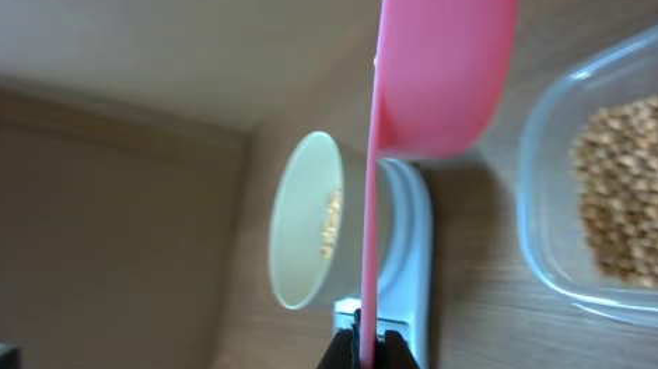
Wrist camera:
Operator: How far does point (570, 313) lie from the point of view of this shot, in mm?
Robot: 264 mm
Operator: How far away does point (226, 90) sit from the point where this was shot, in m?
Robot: 0.976 m
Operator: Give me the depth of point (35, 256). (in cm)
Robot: 98.8 cm
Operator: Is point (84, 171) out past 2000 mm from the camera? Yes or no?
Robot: no
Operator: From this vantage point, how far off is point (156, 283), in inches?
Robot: 42.8 in
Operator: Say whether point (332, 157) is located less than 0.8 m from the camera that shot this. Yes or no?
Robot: yes
